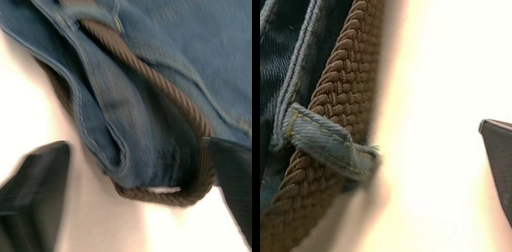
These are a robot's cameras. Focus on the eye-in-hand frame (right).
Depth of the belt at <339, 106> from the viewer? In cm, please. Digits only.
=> 10
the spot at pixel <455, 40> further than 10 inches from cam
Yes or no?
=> No.
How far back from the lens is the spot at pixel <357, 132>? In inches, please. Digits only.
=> 4
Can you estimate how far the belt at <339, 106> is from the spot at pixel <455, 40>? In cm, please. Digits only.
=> 8
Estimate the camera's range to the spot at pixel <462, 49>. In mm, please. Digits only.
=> 150
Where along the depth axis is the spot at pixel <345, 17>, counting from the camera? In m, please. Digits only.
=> 0.12
